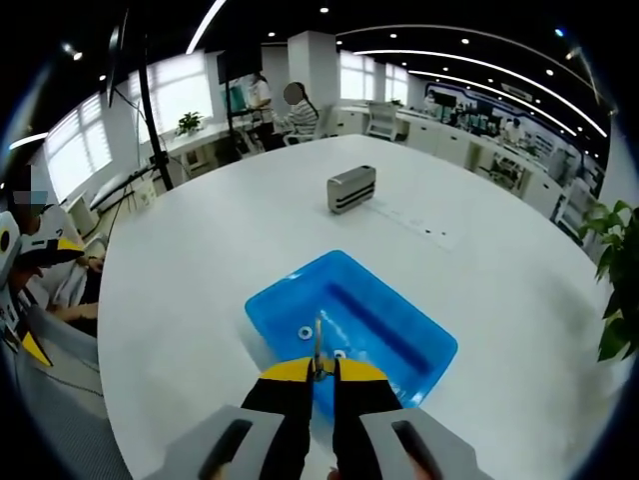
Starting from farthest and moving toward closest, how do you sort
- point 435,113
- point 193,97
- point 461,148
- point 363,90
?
point 363,90, point 435,113, point 193,97, point 461,148

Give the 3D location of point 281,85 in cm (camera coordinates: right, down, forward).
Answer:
(-81.6, -341.3, 314.9)

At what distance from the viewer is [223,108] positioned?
2.941m

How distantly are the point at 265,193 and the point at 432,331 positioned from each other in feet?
1.399

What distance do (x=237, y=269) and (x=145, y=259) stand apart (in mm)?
224

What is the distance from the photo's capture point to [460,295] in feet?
0.787

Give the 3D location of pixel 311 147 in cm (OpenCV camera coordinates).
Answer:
(-4.2, -42.4, 74.7)

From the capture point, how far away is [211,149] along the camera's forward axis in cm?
209.9

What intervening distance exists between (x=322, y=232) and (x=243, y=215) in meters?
0.170

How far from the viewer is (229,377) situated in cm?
17.5

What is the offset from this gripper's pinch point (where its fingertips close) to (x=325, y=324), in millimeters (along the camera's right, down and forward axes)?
(0, 12, 95)

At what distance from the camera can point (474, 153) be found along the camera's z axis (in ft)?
5.971

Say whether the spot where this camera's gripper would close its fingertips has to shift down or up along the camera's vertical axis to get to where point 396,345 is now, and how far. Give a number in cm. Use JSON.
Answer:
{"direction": "down", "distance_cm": 3.1}

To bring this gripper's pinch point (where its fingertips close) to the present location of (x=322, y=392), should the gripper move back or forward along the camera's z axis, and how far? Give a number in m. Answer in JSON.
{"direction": "forward", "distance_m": 0.027}

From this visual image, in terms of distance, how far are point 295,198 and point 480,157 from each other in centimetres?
303.9

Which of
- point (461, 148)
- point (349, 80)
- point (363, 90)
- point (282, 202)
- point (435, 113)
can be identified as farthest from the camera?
point (363, 90)

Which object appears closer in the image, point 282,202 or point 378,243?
point 378,243

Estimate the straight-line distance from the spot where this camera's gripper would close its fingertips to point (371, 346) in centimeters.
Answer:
9.3

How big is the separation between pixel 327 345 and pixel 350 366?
0.392ft

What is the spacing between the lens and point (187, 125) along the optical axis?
6.313 feet

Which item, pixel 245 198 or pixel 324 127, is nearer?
pixel 245 198

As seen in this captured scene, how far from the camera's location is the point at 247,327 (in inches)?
8.64

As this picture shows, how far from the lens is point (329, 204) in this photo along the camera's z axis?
37.2 centimetres

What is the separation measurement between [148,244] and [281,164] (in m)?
0.443

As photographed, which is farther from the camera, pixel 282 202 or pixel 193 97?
pixel 193 97

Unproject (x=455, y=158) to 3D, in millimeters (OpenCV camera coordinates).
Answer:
(1454, -1061, 1777)

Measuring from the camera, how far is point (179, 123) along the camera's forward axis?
185.5 cm
